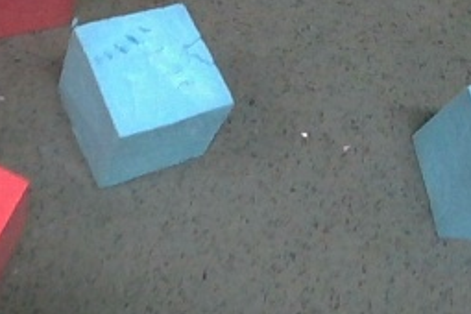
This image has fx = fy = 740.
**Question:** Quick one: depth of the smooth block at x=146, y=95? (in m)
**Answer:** 0.333m or so.

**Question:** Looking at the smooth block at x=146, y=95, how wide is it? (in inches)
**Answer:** Something like 3.1in.

